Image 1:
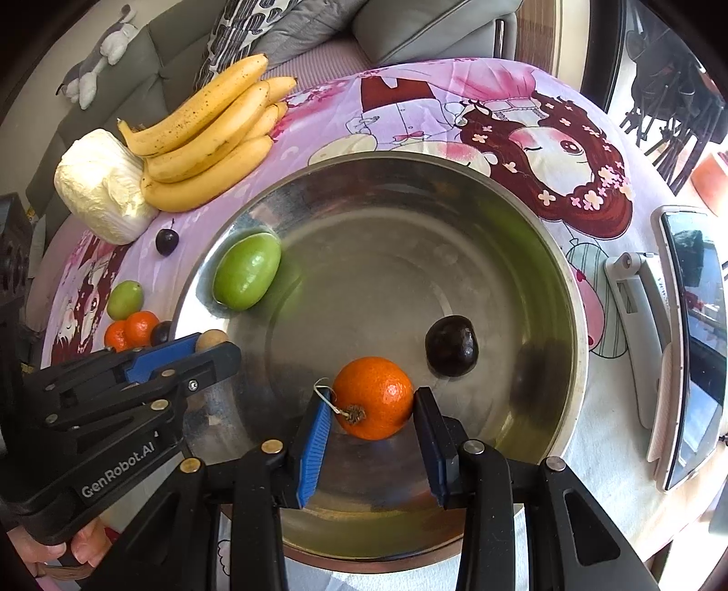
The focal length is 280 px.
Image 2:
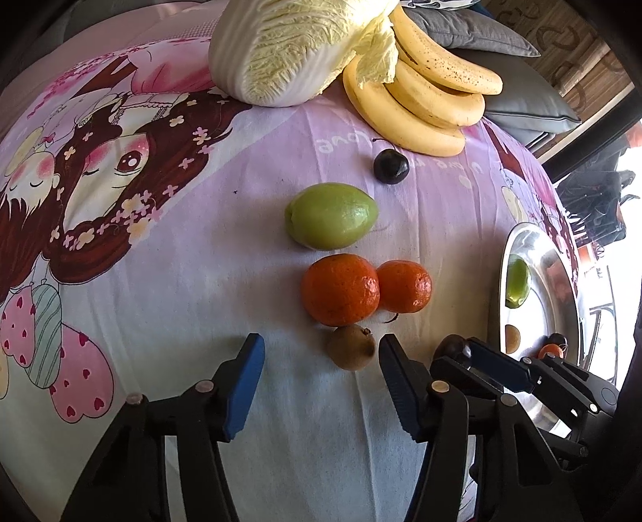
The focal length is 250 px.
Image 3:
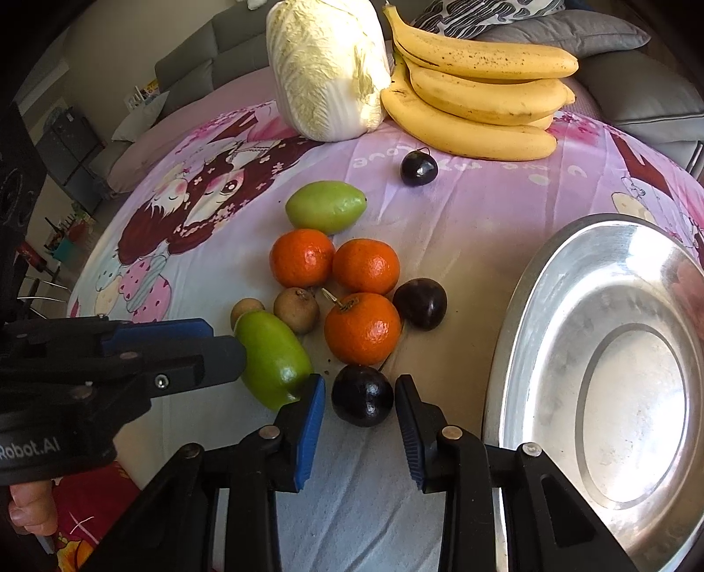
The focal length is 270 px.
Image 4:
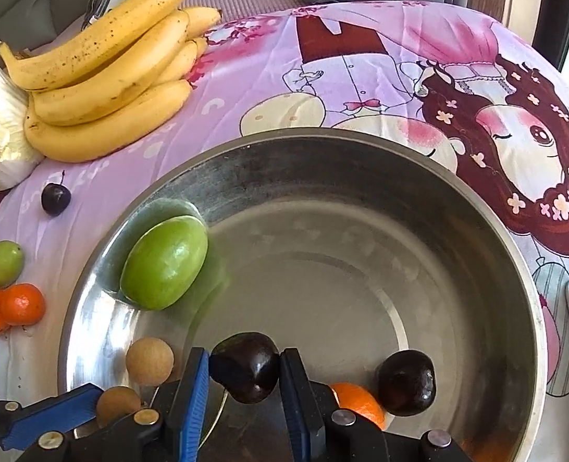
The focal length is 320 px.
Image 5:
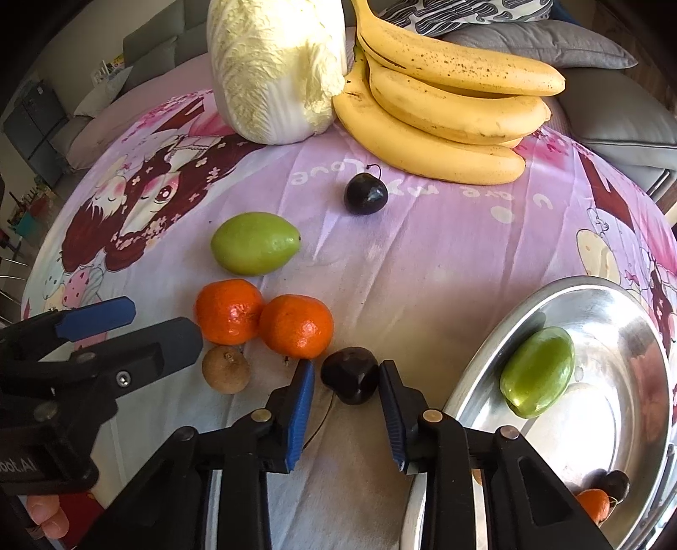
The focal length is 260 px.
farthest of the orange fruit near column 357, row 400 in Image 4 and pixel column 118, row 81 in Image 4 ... pixel column 118, row 81 in Image 4
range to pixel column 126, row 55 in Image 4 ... 9 inches
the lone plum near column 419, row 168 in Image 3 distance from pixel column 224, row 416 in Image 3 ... 8 inches
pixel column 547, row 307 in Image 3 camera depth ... 4 inches
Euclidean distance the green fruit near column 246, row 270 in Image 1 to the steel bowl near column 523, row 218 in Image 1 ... 6 inches
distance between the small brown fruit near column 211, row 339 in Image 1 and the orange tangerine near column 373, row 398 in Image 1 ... 4 inches
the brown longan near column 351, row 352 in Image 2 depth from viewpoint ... 5 inches
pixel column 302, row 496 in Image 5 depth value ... 4 inches
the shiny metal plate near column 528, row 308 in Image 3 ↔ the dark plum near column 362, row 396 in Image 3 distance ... 3 inches
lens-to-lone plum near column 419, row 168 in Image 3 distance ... 7 inches
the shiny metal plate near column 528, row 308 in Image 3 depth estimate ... 4 inches
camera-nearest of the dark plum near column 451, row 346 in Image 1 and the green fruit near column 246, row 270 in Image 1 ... the dark plum
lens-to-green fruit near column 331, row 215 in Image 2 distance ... 5 inches
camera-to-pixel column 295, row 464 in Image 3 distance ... 3 inches
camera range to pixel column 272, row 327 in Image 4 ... 6 inches
